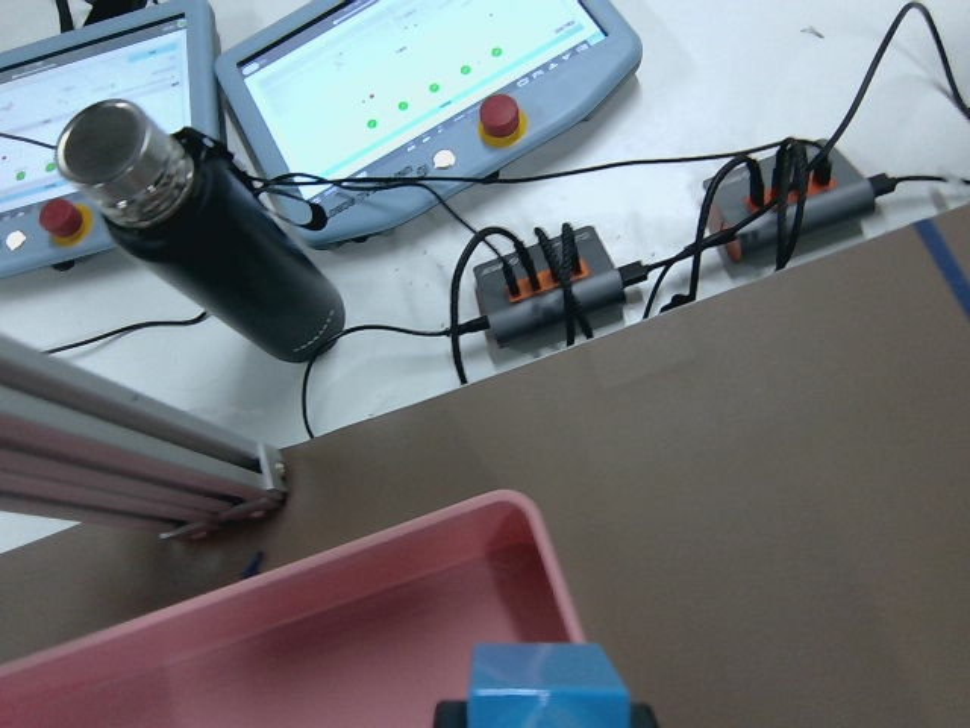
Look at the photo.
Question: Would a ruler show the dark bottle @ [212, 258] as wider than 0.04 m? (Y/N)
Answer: Y

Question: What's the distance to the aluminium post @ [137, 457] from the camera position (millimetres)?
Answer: 263 mm

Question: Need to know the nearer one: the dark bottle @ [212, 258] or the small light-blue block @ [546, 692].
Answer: The small light-blue block

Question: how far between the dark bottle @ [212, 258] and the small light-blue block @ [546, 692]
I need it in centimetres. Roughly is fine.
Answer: 31 cm

